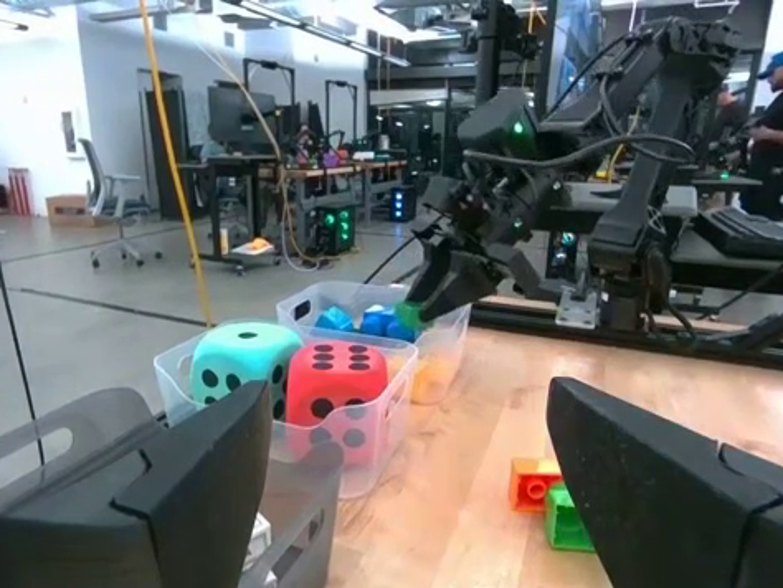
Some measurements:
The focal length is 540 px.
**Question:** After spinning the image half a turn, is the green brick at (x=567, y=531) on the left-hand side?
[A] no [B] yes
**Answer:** [B] yes

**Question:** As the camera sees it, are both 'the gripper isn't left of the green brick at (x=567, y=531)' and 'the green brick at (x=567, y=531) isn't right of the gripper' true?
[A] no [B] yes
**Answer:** [A] no

